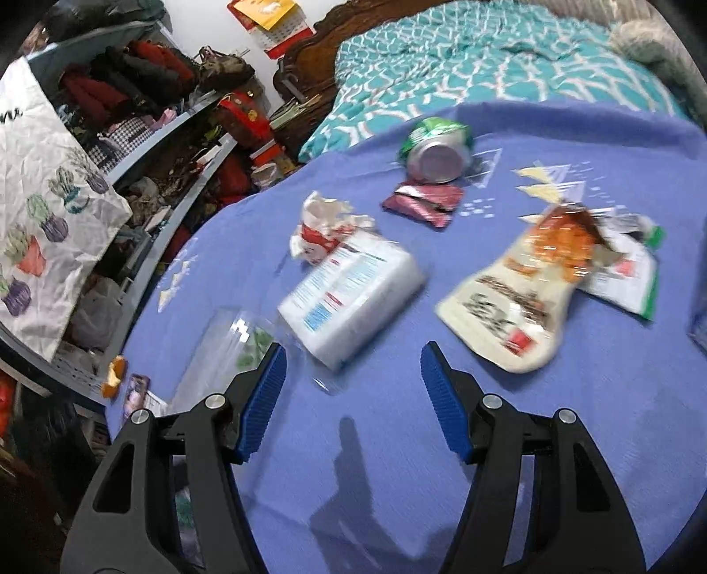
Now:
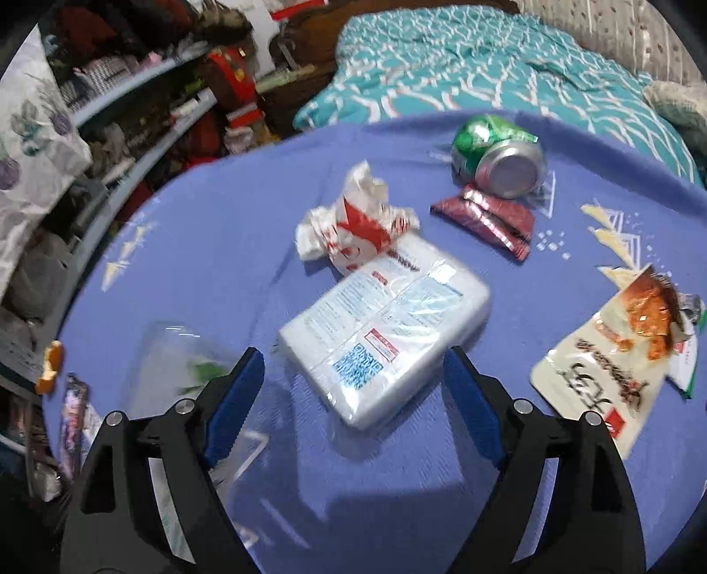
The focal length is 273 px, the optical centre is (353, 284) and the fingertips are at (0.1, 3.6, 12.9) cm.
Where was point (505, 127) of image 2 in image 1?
[438, 126]
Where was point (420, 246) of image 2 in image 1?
[363, 237]
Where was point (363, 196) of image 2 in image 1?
[309, 216]
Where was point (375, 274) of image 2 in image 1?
[332, 261]
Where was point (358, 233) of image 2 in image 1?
[308, 240]
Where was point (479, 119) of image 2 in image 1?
[420, 125]
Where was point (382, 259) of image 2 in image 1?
[338, 251]
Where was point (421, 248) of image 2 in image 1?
[364, 238]
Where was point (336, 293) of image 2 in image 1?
[309, 277]
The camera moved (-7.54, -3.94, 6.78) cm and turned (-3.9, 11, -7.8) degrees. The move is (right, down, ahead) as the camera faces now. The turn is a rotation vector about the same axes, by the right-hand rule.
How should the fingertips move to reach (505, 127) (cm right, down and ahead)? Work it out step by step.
Same point in image 1: (438, 126)
Lens distortion: too large to triangulate
Depth by eye ≈ 20.2 cm
Right of the camera ≈ 14.7 cm
Down from the camera ≈ -15.2 cm
Offset = (right, down, depth) − fingertips = (14.7, -15.2, 20.2) − (0.1, 3.6, 12.9) = (14.6, -18.8, 7.3) cm
Between the fingers? no
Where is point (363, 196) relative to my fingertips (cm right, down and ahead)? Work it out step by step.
Same point in image 1: (309, 216)
Lens distortion: small
Corrected for the turn = (309, 216) rotated by (3.9, -11, 7.8) degrees = (263, 183)
Shift in x = 263 − 363 = -100 px
Pixels from centre = 263 − 353 = -90 px
Depth = (focal length × move right − pixels from centre × move ahead) ÷ shift = (273 × (-7.54) − (-90) × 6.78) ÷ (-100) = (-2058.42 − (-610.2)) ÷ (-100) = -1448.22 ÷ (-100) = 14.5 cm
Right of the camera ≈ 0.6 cm
Down from the camera ≈ -4.9 cm
Offset = (right, down, depth) − fingertips = (0.6, -4.9, 14.5) − (0.1, 3.6, 12.9) = (0.5, -8.5, 1.6) cm
Between the fingers? no
